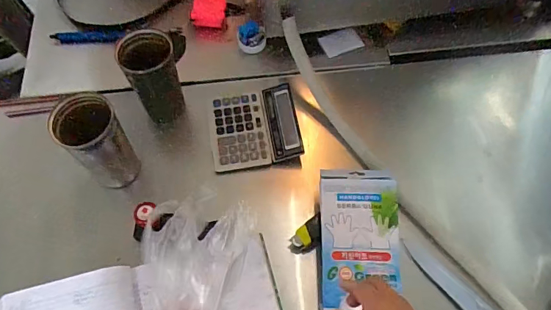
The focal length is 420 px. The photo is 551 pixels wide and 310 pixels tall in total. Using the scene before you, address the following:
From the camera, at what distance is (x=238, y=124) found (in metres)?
0.733

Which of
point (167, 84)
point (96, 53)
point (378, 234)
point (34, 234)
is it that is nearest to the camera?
point (378, 234)

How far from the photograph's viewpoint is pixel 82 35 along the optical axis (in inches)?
32.26

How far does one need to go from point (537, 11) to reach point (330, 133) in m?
0.511

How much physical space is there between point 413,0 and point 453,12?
94 mm

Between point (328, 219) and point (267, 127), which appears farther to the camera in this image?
point (267, 127)

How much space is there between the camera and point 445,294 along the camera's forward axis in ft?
1.986

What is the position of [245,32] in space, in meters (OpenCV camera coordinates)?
(-0.058, -0.234, 0.809)

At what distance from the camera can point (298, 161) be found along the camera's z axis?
71.1 cm

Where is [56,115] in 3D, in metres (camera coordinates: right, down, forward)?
(-0.296, -0.053, 0.571)

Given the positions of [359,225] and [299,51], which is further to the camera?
[299,51]

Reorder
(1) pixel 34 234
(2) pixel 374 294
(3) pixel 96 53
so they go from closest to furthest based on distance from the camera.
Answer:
(2) pixel 374 294 < (3) pixel 96 53 < (1) pixel 34 234

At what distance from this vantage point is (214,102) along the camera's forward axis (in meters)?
0.753

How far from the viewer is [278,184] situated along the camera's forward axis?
0.699 meters

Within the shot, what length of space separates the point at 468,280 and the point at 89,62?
743 millimetres

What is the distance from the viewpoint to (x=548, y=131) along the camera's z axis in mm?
737

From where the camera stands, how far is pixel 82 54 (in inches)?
31.06

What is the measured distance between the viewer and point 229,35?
0.842 meters

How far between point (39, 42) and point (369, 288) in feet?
2.432

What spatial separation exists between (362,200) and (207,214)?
27.5 centimetres

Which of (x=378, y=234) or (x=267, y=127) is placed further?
(x=267, y=127)

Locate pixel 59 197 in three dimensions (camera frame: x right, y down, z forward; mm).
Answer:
(-570, 112, 1118)

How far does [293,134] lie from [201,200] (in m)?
0.309
